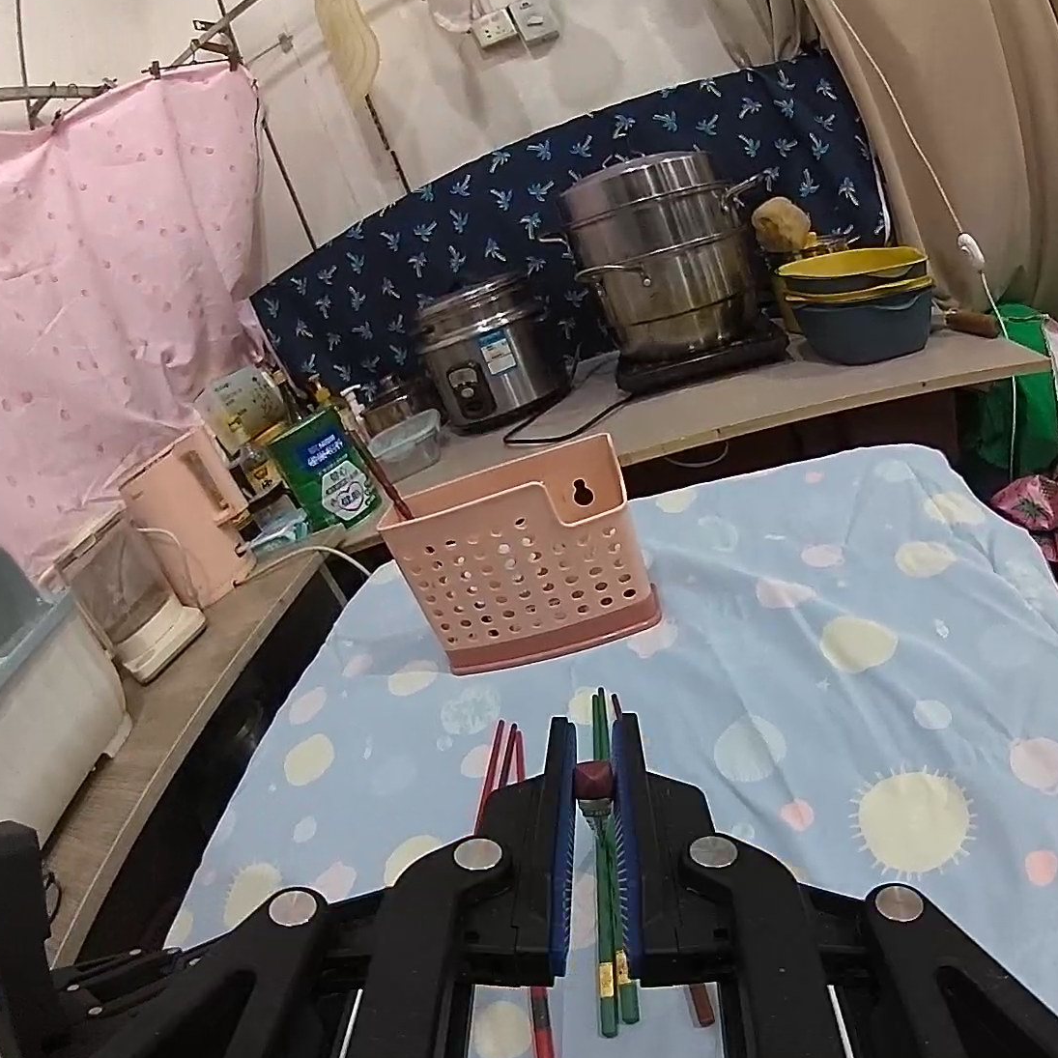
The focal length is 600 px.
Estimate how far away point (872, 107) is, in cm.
74.9
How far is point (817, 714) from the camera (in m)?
0.34
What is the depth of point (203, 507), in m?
0.76
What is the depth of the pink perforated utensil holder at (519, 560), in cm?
46.8
